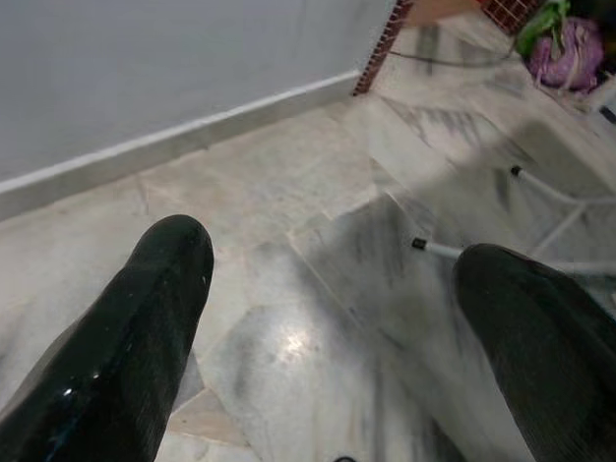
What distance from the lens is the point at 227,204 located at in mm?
935

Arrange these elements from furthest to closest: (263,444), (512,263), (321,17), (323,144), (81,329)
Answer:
(323,144) > (321,17) > (263,444) > (512,263) > (81,329)

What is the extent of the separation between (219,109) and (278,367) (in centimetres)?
58.7

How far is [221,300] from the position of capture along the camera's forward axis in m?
0.835

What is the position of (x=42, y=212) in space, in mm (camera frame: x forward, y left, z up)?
(822, 545, 37)

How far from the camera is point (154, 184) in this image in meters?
0.911

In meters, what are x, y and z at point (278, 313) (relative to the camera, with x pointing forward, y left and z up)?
(0.854, 0.062, -0.175)

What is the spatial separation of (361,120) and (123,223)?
0.712 meters

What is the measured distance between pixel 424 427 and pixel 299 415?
27.2cm

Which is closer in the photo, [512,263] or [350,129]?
[512,263]

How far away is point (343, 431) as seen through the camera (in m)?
0.783

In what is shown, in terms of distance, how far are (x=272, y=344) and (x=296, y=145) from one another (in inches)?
20.64

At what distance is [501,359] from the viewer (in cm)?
8.4

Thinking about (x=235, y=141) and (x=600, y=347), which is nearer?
(x=600, y=347)

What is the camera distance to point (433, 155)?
3.925 ft

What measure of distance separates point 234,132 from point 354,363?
0.622 m

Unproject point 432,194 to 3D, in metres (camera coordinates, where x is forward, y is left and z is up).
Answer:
(1.125, -0.349, 0.103)

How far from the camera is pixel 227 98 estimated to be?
913 mm

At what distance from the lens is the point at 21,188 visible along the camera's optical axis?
2.497 ft

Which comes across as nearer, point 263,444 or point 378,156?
point 263,444

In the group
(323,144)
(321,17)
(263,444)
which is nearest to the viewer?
(263,444)

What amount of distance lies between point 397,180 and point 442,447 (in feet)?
2.153

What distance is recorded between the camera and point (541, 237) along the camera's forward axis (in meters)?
1.163
